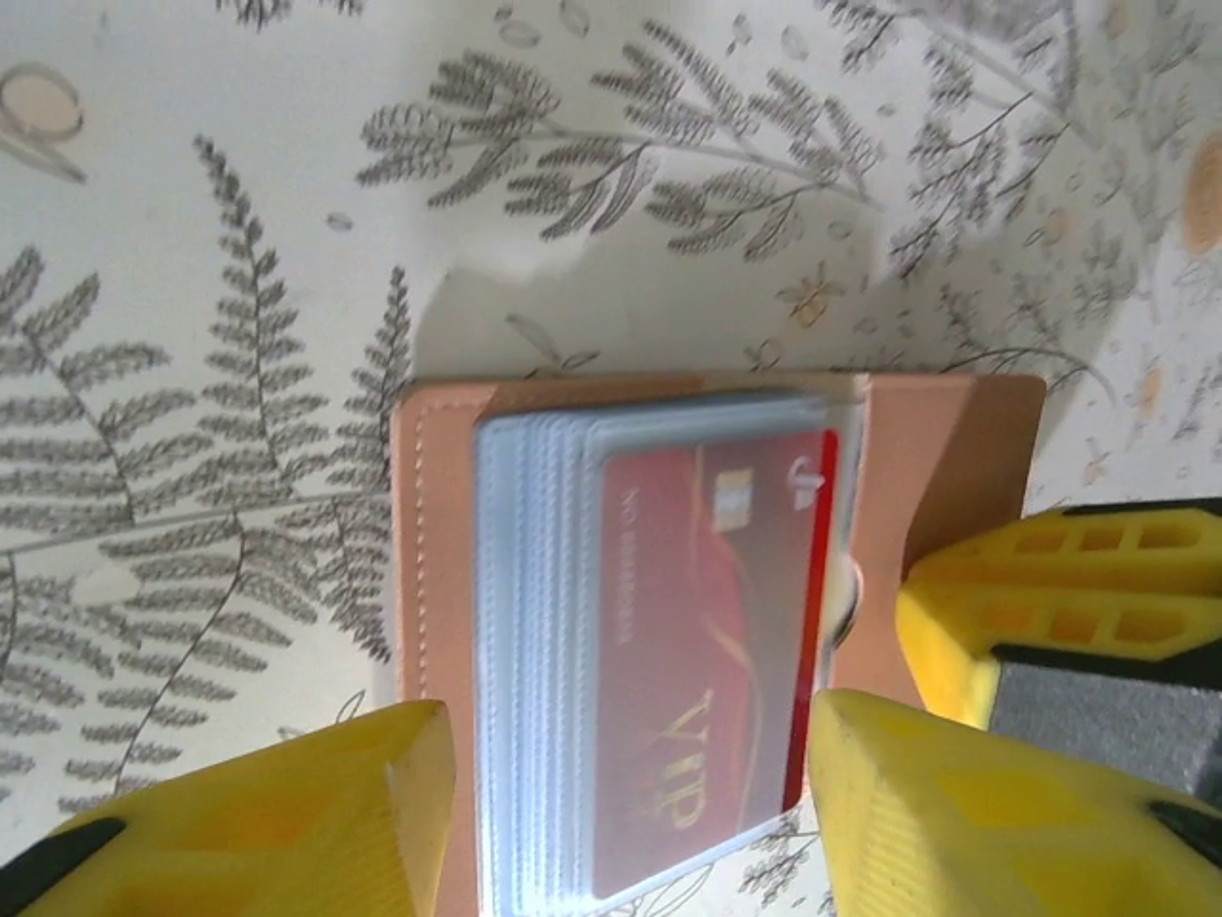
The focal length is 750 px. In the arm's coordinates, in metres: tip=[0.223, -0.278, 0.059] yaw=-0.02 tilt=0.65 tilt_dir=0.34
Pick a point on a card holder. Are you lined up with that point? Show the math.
Card holder: at (430, 572)
Spot straight below the gripper: (512, 636)
Gap right in the image ≈ -0.010 m
Gap up in the image ≈ 0.012 m
Image right, in the arm's axes = (cos(yaw), sin(yaw)) = (cos(-0.02), sin(-0.02)) = (1.000, -0.020)
Image up, in the arm's axes = (-sin(yaw), cos(yaw)) = (0.020, 1.000)
Move = gap right × image right + gap up × image up = -0.010 × (1.000, -0.020) + 0.012 × (0.020, 1.000) = (-0.010, 0.012) m
Goal = tip + move = (0.223, -0.278) + (-0.010, 0.012) = (0.213, -0.266) m
Length of the move = √((-0.010)² + 0.012²) = 0.016 m
Lined up (within 0.02 m)? 0.016 < 0.02, so yes
